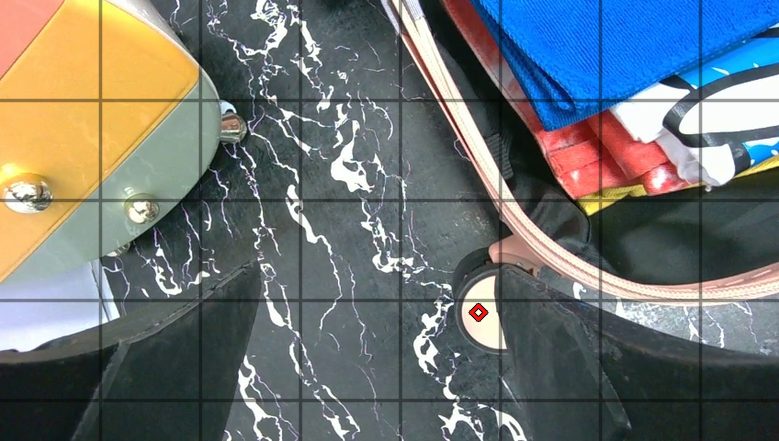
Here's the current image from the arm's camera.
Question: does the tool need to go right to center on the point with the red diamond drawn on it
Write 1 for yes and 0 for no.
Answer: 1

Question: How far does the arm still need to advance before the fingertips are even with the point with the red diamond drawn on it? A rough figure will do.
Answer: 27 millimetres

